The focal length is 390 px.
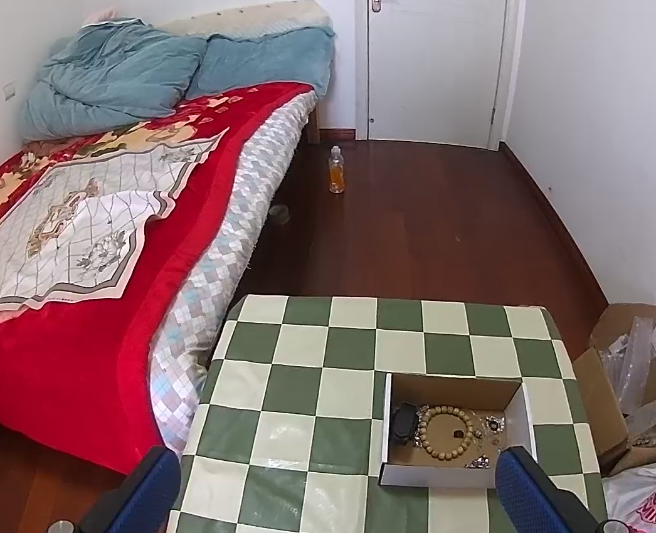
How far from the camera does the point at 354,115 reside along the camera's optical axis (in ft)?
7.740

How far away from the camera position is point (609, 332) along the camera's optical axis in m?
0.859

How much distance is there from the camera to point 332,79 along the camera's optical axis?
220.6 centimetres

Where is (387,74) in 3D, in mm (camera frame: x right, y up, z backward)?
(352, 1197, -2141)

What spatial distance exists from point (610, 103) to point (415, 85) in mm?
1295

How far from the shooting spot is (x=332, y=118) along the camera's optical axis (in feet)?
7.821

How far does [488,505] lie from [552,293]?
116.6 centimetres

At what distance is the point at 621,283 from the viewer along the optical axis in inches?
41.75

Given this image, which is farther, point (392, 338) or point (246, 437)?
point (392, 338)

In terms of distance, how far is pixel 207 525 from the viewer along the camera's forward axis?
366 mm

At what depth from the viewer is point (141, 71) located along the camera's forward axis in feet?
5.275

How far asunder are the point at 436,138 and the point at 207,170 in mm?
1847

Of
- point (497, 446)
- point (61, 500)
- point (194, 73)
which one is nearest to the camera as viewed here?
point (497, 446)

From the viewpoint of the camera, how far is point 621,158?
41.20 inches

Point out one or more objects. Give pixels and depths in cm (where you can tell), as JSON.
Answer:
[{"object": "black wristband", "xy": [404, 422], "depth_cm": 41.9}, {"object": "plastic bag", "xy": [653, 507]}, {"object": "wooden bead bracelet", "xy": [449, 433]}, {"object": "shallow cardboard box", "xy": [449, 479], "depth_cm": 37.2}, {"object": "red blanket", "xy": [72, 355], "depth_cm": 52.2}, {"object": "bottle", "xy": [337, 170], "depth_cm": 181.0}]

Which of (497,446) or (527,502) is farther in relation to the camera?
(497,446)

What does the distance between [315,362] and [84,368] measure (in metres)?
0.379

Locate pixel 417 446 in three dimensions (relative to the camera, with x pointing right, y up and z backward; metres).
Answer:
(0.116, -0.226, -0.441)
